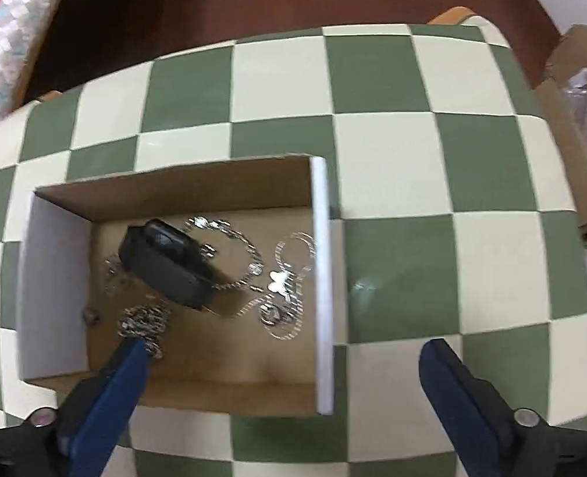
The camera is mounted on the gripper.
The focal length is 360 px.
Please report the distance between the lens and the point at (261, 341). No need to be exact.

Roughly 0.22 m from the viewpoint.

Given the point at (157, 31) and the point at (492, 433), return the one farther from the camera.

That's the point at (157, 31).

How far is the point at (157, 31) located from the point at (85, 393)? No need to be exact.

1.04 m or so.

Work out how far the point at (511, 149) is from the camera's viewpoint. No need to be exact.

0.23 m, roughly.

Distance, the point at (492, 433) to the point at (251, 306)? No need to be exact.

About 0.17 m.

Tell me the distance from the viewpoint to the point at (251, 306). No need to be exact.

It's roughly 0.22 m from the lens.

